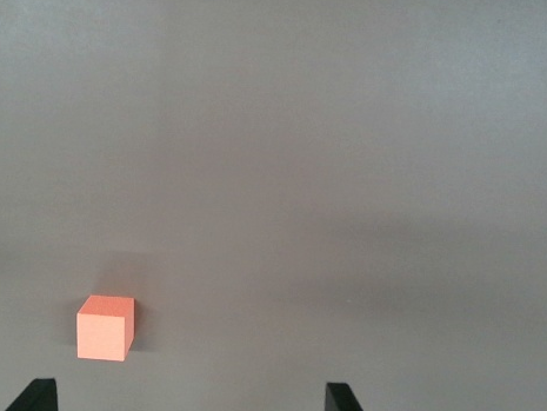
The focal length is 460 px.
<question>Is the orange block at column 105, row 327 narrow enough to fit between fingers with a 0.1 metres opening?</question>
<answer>yep</answer>
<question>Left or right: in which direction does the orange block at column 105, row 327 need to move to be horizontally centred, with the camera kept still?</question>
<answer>right</answer>
